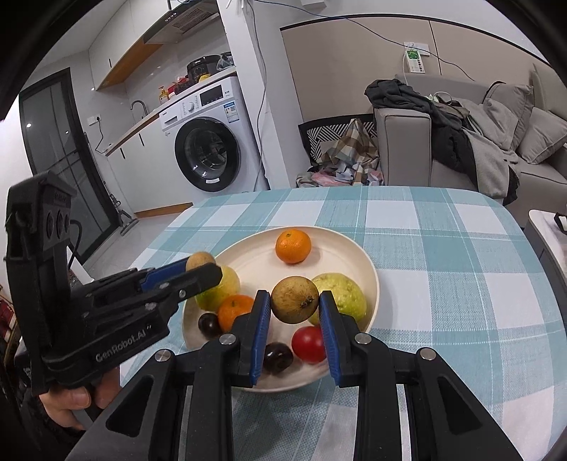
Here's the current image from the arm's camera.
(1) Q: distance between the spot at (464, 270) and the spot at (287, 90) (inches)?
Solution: 60.5 in.
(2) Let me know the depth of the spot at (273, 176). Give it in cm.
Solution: 121.6 cm.
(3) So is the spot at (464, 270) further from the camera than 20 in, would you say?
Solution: No.
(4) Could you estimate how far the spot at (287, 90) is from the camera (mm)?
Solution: 1235 mm.
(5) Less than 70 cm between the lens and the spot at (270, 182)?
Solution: No.
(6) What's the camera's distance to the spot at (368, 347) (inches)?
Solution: 2.8 in.
